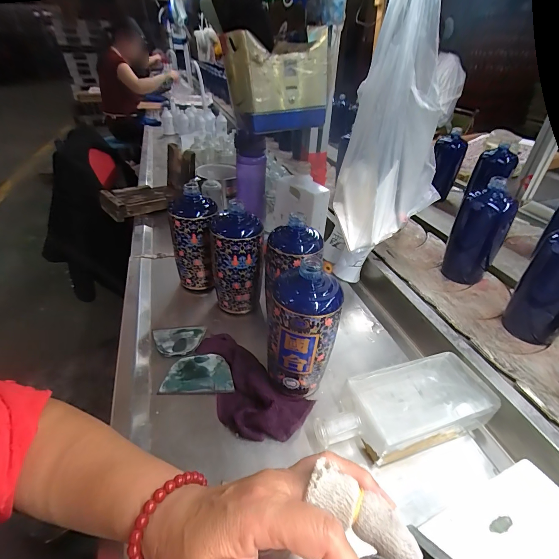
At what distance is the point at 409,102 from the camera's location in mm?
379

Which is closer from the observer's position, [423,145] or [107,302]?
[423,145]

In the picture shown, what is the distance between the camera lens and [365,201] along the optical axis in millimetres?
411

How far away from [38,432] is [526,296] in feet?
2.064

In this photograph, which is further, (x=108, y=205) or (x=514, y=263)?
(x=108, y=205)

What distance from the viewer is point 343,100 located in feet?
1.881

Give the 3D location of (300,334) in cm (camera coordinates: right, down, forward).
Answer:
(2.2, 5.9, 33.4)

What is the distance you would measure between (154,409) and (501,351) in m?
0.499

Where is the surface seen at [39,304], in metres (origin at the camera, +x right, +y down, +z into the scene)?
(-1.201, 0.123, 1.540)

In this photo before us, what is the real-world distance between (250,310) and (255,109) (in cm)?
34.0

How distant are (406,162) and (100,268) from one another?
47.08 inches

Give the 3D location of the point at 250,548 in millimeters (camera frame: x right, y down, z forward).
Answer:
(-15, 138, 157)

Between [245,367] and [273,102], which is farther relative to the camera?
[273,102]

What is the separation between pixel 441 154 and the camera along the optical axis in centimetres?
87.6

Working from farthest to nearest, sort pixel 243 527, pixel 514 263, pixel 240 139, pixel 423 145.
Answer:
pixel 240 139 > pixel 514 263 > pixel 423 145 > pixel 243 527

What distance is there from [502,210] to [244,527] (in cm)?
57.6

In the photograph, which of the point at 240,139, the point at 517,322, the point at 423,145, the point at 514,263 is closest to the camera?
the point at 423,145

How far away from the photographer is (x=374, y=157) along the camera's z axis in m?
0.394

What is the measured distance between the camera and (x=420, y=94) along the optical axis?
0.378 m

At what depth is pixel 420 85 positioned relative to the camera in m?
0.372

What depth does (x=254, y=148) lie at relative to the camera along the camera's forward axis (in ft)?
2.317

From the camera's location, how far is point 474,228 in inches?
21.26

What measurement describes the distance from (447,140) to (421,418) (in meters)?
0.816
